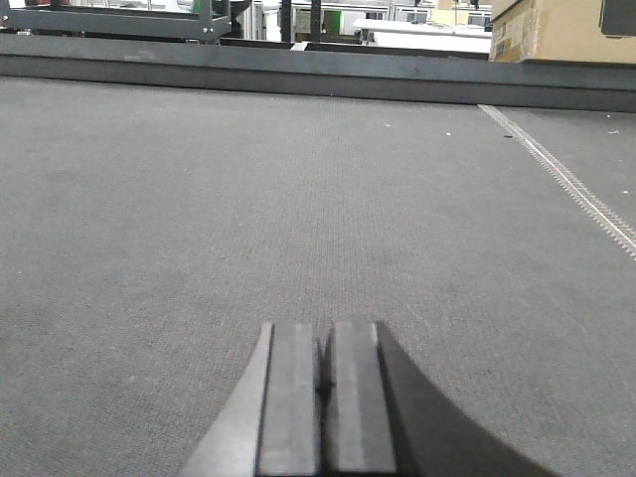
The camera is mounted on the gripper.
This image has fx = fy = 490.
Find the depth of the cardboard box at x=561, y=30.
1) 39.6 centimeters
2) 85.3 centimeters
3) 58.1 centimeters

2) 85.3 centimeters

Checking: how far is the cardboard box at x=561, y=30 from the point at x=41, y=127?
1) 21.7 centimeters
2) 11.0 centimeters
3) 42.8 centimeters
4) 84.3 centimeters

4) 84.3 centimeters

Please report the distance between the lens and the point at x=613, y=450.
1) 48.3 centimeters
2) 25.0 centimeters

2) 25.0 centimeters

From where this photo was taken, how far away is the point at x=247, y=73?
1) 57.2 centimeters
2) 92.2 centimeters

2) 92.2 centimeters

